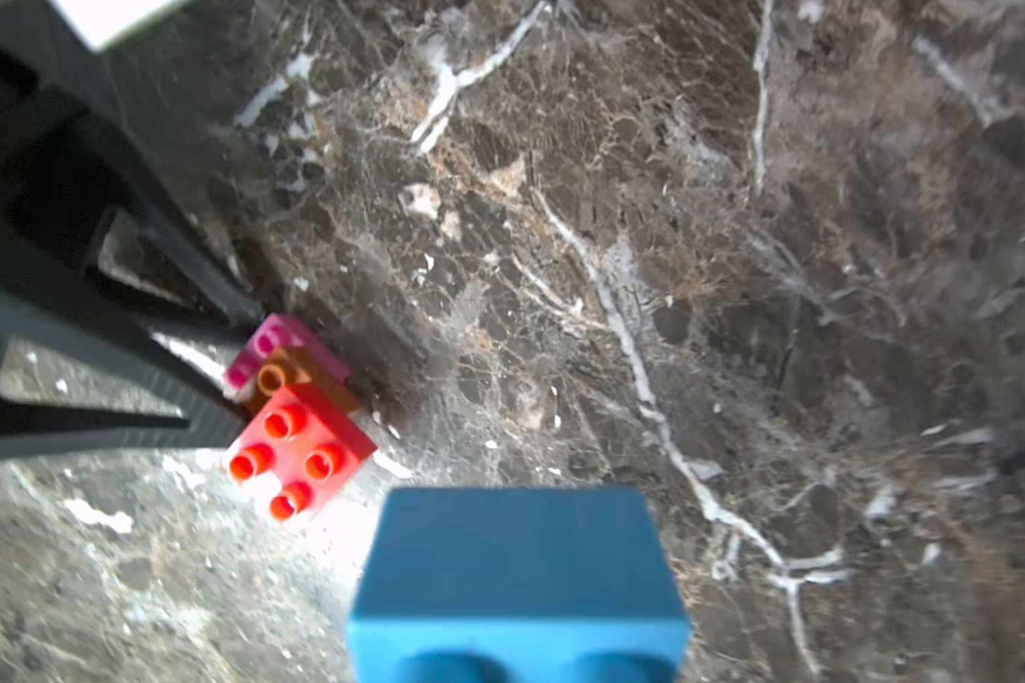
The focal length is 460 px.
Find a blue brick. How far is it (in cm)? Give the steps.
Pixel: (582, 631)
Edges: (349, 643), (686, 643)
Span in pixels = 686 - 349 = 337 px
Actual span ~ 3.9 cm
Depth = focal length * actual span / span in pixels = 460 * 3.9 / 337 = 5.3 cm
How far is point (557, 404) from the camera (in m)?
0.193
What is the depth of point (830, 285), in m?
0.184
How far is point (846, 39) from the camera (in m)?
0.174
